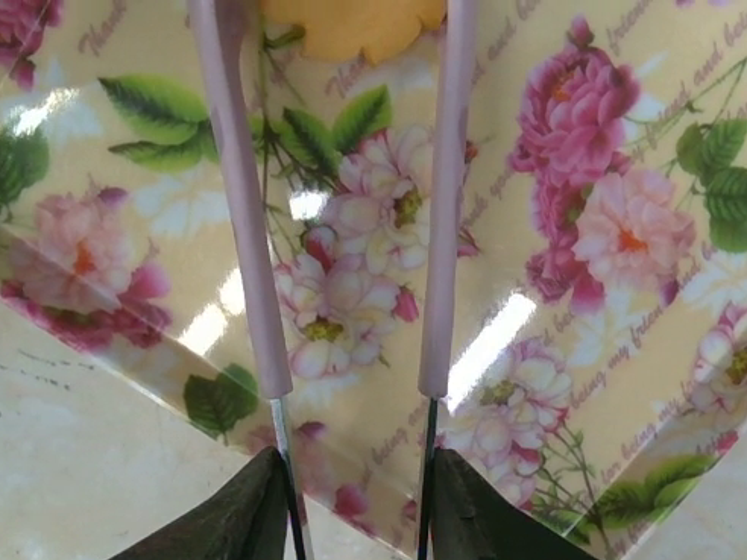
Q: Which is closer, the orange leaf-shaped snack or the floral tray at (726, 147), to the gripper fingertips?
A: The orange leaf-shaped snack is nearest.
